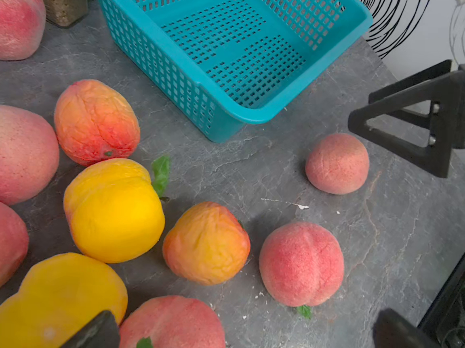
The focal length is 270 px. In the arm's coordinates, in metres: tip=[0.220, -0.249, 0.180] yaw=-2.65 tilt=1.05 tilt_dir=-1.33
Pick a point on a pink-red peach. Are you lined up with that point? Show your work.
Pink-red peach: at (169, 346)
Going straight down, the gripper lands at: (182, 328)
Gap right in the image ~ -0.007 m
Gap up in the image ~ -0.010 m
Image right, in the arm's axes = (cos(yaw), sin(yaw)) = (cos(-2.65), sin(-2.65)) = (-0.882, -0.472)
Image up, in the arm's axes = (-sin(yaw), cos(yaw)) = (0.472, -0.882)
Move = gap right * image right + gap up * image up = -0.007 * (-0.882, -0.472) + (-0.010) * (0.472, -0.882) = (0.001, 0.012) m
New position = tip + move = (0.220, -0.249) + (0.001, 0.012) = (0.221, -0.237) m
Length of the move = sqrt(0.001**2 + 0.012**2) = 0.012 m
Lined up (within 0.02 m)? 0.012 < 0.02, so yes
